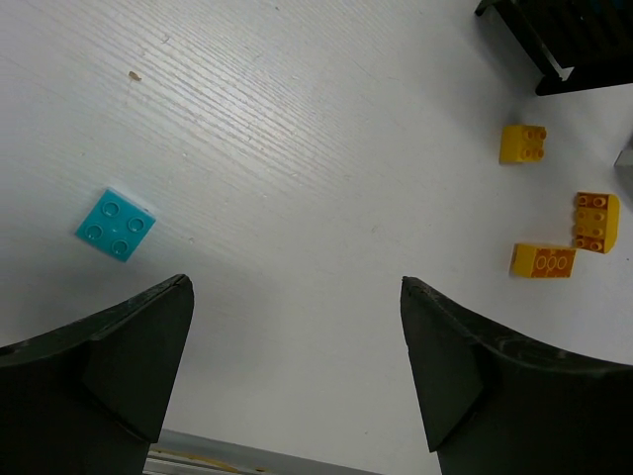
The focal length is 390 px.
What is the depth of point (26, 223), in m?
0.220
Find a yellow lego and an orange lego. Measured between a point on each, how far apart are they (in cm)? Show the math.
Yellow lego: pixel (596, 208), depth ≈ 39.8 cm
Orange lego: pixel (535, 261), depth ≈ 37.6 cm
Offset in the image plane ≈ 9.5 cm
Depth offset = 39.8 - 37.6 = 2.2 cm
Total distance = √(offset in the image plane² + depth offset²) = √(9.5² + 2.2²) = 9.8 cm
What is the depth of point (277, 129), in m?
0.268
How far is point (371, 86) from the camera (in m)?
0.291
